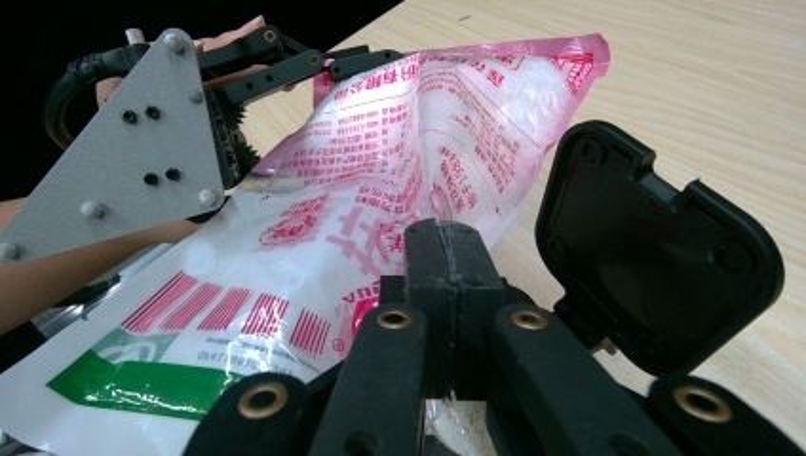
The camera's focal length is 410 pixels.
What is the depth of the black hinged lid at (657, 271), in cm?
12.8
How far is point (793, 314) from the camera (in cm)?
22.0
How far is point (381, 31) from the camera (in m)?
0.505
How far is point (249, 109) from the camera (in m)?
0.485
